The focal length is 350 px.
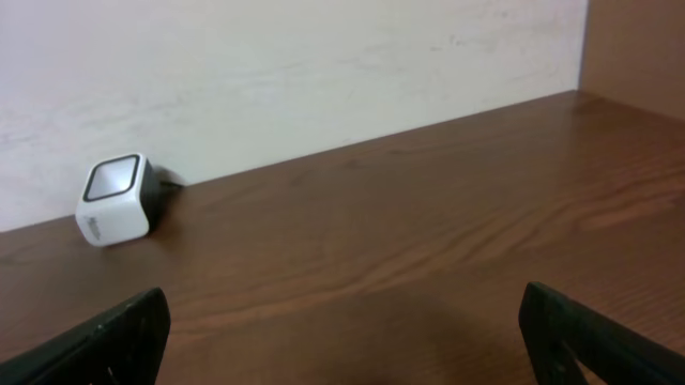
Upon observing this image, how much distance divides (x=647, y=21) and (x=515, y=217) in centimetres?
37.5

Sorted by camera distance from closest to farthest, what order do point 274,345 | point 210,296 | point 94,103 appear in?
point 274,345
point 210,296
point 94,103

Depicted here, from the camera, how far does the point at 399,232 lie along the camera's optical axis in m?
0.381

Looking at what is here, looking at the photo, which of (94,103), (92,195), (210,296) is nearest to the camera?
(210,296)

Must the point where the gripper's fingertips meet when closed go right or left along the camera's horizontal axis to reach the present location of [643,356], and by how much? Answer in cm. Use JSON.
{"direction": "right", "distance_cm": 5.3}

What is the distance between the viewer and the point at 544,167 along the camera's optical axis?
0.432 meters

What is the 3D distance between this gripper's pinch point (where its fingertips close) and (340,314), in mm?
221

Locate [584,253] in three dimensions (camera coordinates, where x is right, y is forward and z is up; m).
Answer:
(0.218, 0.305, -0.056)

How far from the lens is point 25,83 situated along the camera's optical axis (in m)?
0.487

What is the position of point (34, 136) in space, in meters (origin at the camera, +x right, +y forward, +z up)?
(-0.463, 0.523, 0.083)

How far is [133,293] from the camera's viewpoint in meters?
0.384

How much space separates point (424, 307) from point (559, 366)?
21.8cm

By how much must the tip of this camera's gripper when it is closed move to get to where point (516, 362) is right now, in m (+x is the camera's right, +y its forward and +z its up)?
(0.123, 0.144, -0.084)

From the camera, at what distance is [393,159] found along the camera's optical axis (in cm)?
52.8

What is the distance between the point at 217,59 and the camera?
0.508 meters

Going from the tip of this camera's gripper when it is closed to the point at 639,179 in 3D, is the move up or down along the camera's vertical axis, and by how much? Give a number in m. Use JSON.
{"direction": "up", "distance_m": 0.048}

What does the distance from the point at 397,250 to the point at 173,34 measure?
1.394 ft

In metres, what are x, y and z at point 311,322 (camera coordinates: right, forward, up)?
(-0.024, 0.303, -0.115)

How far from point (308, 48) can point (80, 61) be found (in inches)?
12.66

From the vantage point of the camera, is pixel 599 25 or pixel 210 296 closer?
pixel 210 296

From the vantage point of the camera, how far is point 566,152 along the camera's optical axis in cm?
45.0

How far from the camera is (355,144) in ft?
1.973

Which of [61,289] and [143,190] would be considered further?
[143,190]

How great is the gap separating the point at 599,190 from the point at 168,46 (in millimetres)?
577

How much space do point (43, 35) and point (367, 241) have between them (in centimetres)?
51.0

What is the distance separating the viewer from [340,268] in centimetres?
35.2

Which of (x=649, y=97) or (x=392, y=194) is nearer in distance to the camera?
(x=392, y=194)
